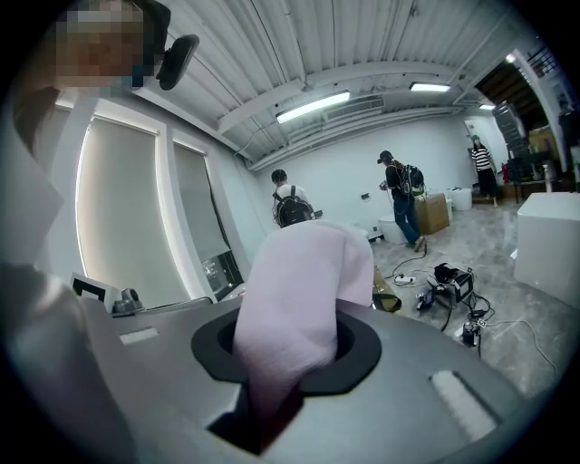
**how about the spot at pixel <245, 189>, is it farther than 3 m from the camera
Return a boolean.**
false

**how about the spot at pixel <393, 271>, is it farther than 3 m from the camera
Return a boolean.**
false

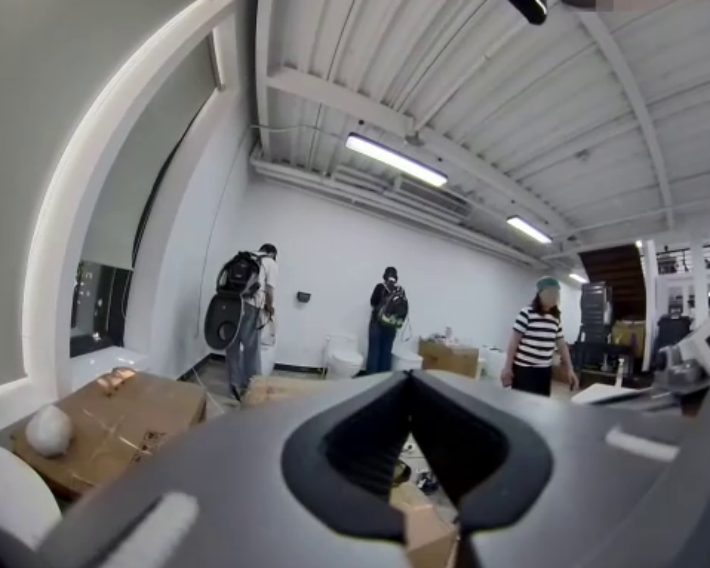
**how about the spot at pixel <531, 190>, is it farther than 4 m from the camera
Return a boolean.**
false

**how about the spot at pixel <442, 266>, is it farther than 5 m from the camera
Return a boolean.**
false

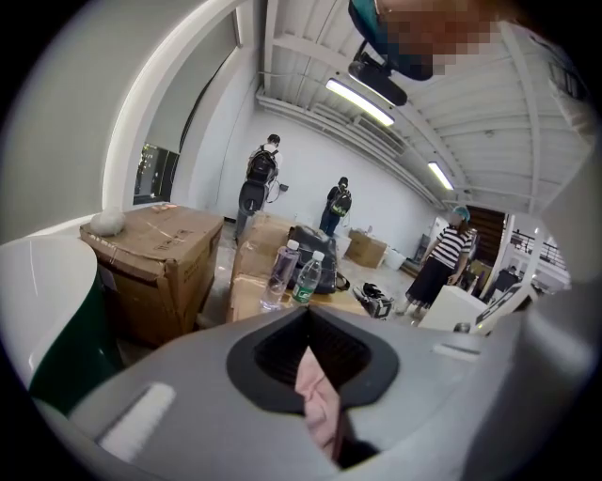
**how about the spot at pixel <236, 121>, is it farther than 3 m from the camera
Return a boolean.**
false

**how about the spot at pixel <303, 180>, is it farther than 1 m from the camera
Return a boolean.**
true

